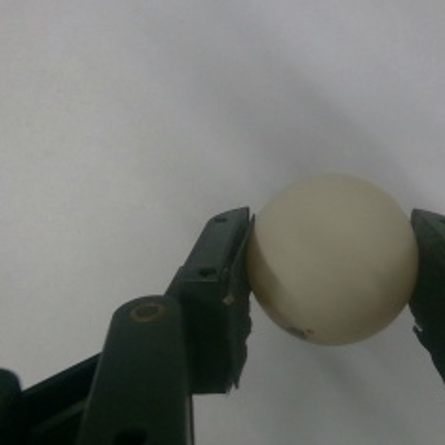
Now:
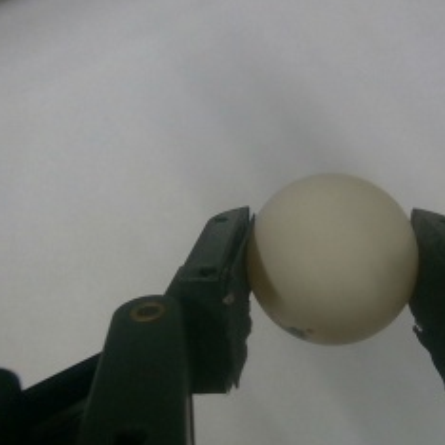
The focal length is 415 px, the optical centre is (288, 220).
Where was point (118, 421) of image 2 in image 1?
on the gripper
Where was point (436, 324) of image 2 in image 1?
on the gripper
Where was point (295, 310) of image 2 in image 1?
moved
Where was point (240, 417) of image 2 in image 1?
[91, 185]
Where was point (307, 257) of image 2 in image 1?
moved
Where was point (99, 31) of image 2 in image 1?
out of view
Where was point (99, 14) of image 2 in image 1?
out of view
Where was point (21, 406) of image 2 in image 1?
on the gripper
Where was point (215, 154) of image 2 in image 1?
out of view
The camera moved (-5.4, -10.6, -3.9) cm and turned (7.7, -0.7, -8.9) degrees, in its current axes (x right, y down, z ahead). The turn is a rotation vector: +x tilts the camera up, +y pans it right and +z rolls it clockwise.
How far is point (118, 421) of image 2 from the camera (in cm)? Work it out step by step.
In image 1: it moves with the camera, so can't triangulate
Estimated depth ≈ 4.9 cm
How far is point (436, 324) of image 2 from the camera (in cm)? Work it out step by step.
In image 1: it moves with the camera, so can't triangulate
Estimated depth ≈ 8.5 cm
